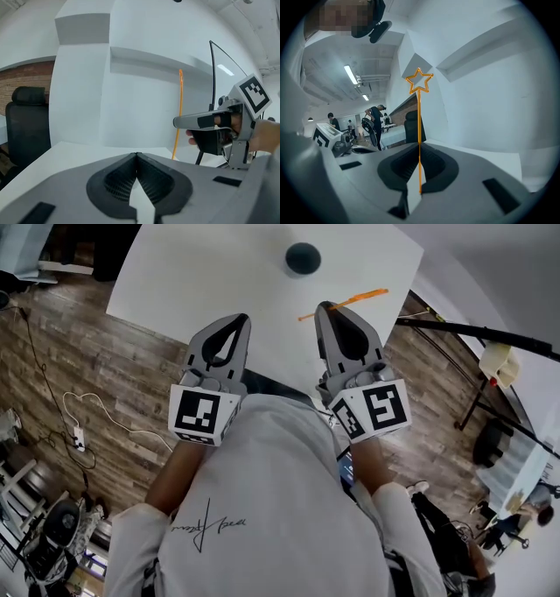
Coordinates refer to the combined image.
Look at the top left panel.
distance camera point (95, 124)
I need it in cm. It's 51.3cm away.
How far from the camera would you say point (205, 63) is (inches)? The depth is 28.0in.
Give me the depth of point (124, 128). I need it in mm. About 753mm.
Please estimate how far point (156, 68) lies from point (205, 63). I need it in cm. About 53.2cm apart.
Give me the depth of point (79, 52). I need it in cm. I'd say 44.4cm.
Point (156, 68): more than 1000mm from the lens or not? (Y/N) N
